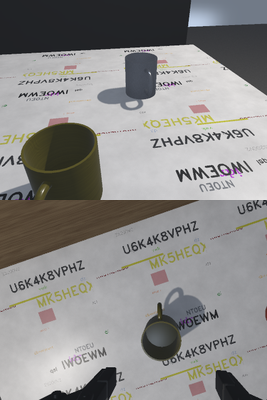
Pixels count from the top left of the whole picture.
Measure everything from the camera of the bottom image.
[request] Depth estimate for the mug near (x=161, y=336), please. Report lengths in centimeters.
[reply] Its depth is about 50.6 cm.
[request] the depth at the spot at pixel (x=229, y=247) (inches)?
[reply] Roughly 18.2 in.
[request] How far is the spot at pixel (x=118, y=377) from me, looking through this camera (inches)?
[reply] 21.2 in, roughly.
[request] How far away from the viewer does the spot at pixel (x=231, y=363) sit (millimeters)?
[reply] The depth is 487 mm.
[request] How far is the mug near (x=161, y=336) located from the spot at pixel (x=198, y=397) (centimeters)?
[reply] I get 19.0 cm.
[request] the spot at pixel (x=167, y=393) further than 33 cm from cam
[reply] yep
